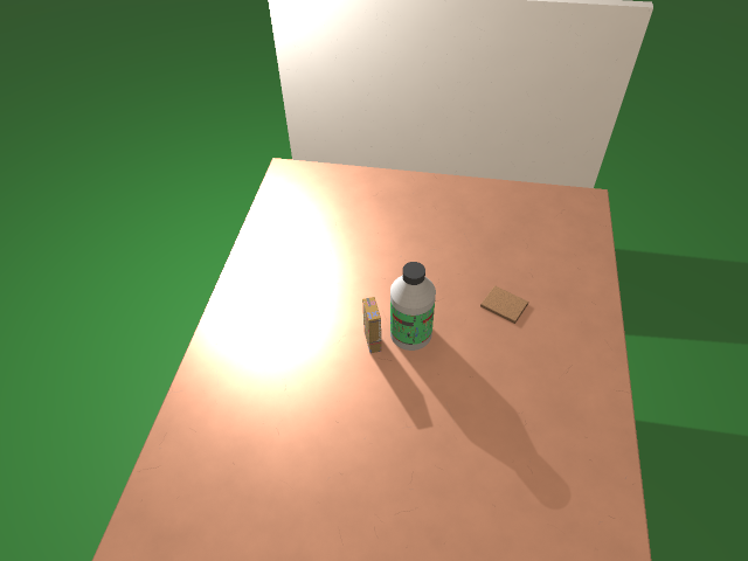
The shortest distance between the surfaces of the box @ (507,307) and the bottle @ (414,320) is 8.7 centimeters.
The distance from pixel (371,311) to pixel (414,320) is 6.0 centimeters.
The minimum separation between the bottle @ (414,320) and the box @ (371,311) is 1.9 centimeters.
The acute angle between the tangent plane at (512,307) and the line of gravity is 90 degrees.
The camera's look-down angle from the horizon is 49 degrees.
